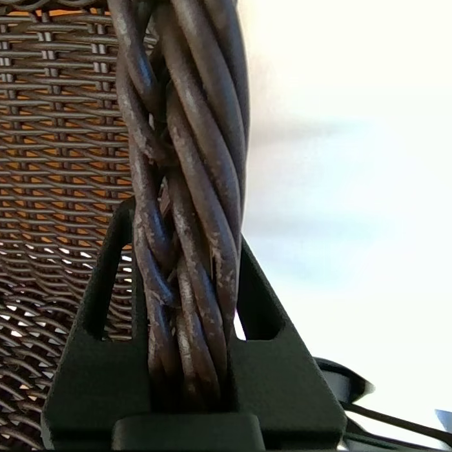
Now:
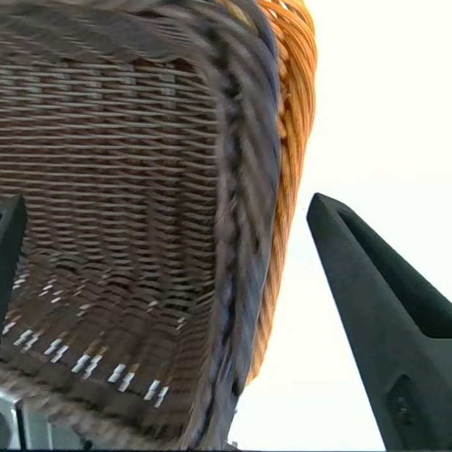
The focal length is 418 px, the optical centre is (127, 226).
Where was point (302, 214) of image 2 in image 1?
[279, 104]
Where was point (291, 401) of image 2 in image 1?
[311, 299]
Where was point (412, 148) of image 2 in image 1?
[360, 10]
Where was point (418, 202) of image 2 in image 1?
[378, 60]
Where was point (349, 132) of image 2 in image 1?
[302, 14]
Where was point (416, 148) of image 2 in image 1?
[364, 10]
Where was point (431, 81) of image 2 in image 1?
out of view
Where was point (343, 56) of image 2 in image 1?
out of view
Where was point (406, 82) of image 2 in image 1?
out of view
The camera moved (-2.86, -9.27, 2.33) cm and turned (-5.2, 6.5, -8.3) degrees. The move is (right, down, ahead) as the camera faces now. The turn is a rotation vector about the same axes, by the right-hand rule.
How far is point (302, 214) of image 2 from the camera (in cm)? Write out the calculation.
Match in image 1: (279, 104)
Lens distortion: small
With the camera's turn undone = (279, 104) rotated by (5.2, -6.5, 8.3) degrees = (249, 87)
Disparity in y = 87 − 214 = -127 px
Pixels from centre = 87 − 226 = -139 px
Depth = (focal length × move down − pixels from centre × move ahead) / disparity = (418 × (-9.27) − (-139) × 2.33) / (-127) = (-3874.86 − (-323.87)) / (-127) = -3550.99 / (-127) = 28.0 cm
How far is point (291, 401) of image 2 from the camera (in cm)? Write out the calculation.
Match in image 1: (311, 299)
Lens distortion: small
With the camera's turn undone = (311, 299) rotated by (5.2, -6.5, 8.3) degrees = (246, 279)
Disparity in y = 279 − 401 = -122 px
Pixels from centre = 279 − 226 = 53 px
Depth = (focal length × move down − pixels from centre × move ahead) / disparity = (418 × (-9.27) − 53 × 2.33) / (-122) = (-3874.86 − 123.49) / (-122) = -3998.35 / (-122) = 32.8 cm
